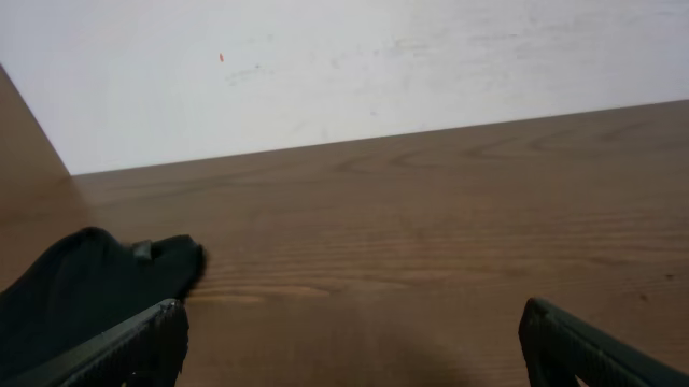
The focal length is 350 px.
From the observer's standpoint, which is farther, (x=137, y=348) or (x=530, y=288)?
(x=530, y=288)

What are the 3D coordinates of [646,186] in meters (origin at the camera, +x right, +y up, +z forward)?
(0.344, 0.009, 0.398)

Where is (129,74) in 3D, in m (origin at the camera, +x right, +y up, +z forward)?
(-0.354, 0.194, 0.562)

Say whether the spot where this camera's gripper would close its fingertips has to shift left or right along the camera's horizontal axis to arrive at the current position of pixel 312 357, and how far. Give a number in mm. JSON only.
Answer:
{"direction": "left", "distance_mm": 26}

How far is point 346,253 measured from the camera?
0.365 m

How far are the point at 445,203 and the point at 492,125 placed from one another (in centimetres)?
25.8

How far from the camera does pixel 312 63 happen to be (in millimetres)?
554

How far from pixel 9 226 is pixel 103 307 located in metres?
0.356

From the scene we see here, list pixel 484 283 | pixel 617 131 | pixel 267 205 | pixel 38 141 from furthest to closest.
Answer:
pixel 38 141 → pixel 617 131 → pixel 267 205 → pixel 484 283

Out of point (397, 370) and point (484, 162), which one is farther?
point (484, 162)

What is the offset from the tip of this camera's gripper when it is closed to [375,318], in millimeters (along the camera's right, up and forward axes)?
(24, -70, 195)

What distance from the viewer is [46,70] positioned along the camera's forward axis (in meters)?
0.559

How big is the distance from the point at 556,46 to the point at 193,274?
0.603 metres

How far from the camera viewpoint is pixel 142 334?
7.6 centimetres

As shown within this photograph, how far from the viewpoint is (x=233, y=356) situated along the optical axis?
276 mm

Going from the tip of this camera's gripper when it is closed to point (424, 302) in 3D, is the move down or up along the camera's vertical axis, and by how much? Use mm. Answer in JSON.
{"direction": "down", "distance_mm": 59}

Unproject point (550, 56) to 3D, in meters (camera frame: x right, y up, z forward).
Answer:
(0.321, 0.218, 0.548)

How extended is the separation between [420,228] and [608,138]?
0.348 meters

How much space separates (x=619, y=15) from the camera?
20.42 inches

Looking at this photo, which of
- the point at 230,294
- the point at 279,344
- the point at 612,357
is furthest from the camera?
the point at 230,294

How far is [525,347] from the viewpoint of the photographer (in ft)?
0.307

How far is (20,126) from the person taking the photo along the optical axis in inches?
22.62

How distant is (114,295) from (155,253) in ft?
0.178

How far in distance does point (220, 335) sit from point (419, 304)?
0.562 feet

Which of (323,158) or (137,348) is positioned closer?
(137,348)

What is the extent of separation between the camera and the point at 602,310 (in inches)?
10.61

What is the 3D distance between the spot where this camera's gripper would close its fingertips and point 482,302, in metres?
0.233
